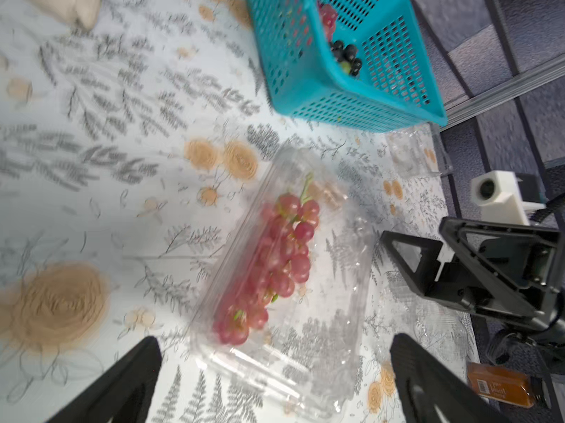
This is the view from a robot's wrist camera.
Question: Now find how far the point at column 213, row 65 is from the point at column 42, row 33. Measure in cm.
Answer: 13.6

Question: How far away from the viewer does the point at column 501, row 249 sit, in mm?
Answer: 193

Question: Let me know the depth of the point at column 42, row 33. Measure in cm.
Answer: 15.8

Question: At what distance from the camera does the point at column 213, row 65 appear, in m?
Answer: 0.251

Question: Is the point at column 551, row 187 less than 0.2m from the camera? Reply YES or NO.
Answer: NO

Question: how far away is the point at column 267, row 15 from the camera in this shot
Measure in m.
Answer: 0.268

